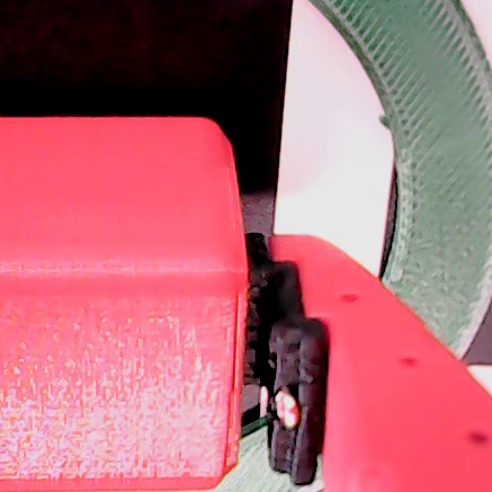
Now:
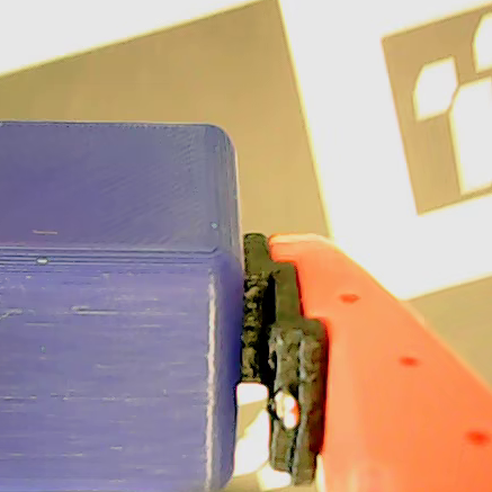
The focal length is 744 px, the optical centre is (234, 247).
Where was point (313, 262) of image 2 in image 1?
moved
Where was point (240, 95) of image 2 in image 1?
hidden
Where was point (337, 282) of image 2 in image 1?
moved
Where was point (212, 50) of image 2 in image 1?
hidden
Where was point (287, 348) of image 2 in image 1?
moved
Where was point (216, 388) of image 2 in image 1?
moved
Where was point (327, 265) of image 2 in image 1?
moved
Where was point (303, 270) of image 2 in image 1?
moved
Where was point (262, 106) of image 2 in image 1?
hidden
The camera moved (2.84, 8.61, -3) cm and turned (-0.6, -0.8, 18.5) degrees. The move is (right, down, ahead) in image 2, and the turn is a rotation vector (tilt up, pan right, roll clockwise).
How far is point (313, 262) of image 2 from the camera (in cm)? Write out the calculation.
Same point in image 1: it moved, so can't triangulate
Depth ≈ 12.1 cm
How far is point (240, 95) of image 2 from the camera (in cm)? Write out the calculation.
Same point in image 1: hidden, so can't triangulate
Depth ≈ 26.3 cm
